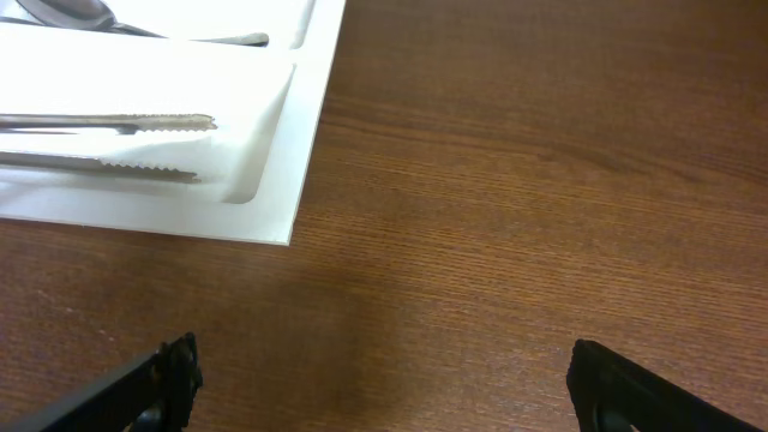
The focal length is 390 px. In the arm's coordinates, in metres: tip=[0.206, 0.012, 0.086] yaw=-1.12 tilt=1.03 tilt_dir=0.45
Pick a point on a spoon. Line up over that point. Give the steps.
Spoon: at (94, 18)
Going straight down, the gripper lands at: (380, 413)
Gap right in the image ≈ -0.209 m
Gap up in the image ≈ 0.249 m
Image right, in the arm's axes = (cos(yaw), sin(yaw)) = (cos(-1.12), sin(-1.12)) = (0.436, -0.900)
Image up, in the arm's axes = (-sin(yaw), cos(yaw)) = (0.900, 0.436)
Move = gap right × image right + gap up × image up = -0.209 × (0.436, -0.900) + 0.249 × (0.900, 0.436) = (0.133, 0.297) m
Target = tip + move = (0.206, 0.012) + (0.133, 0.297) = (0.339, 0.309) m
Distance to move = √(0.133² + 0.297²) = 0.325 m
Already lined up (within 0.02 m)? 0.325 ≥ 0.02, so no
